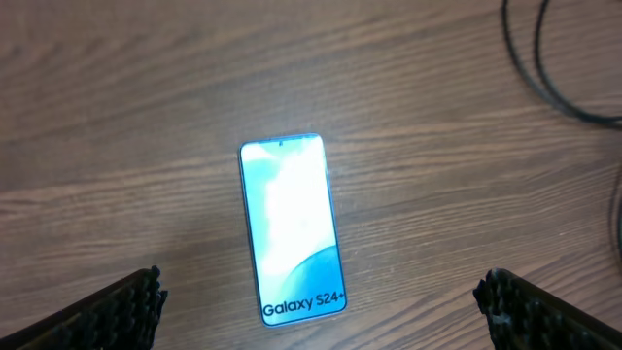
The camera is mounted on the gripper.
### how far in front of the tool tip is the phone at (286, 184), along the approach
Answer in centimeters. Round it.
Approximately 18cm.

### How far left or right of the fingertips is the phone in centimeters? Round it.
Left 2cm.

